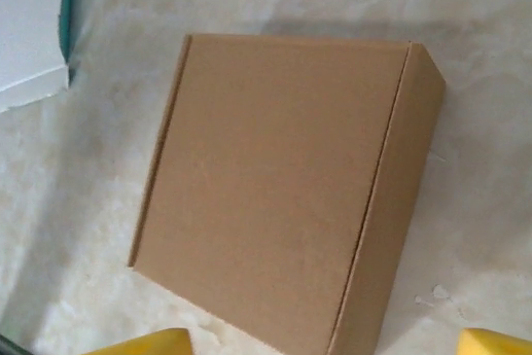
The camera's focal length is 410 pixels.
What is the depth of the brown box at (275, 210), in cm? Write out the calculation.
Physical span ≈ 14.8 cm
Edge pixels: (244, 329), (321, 40)
Span in pixels = √((321 - 244)² + (329 - 40)²) = 299 px
Depth = focal length · physical span / span in pixels = 410 · 14.8 / 299 = 20.3 cm
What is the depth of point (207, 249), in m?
0.220
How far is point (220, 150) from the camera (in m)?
0.224
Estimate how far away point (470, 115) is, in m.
0.208
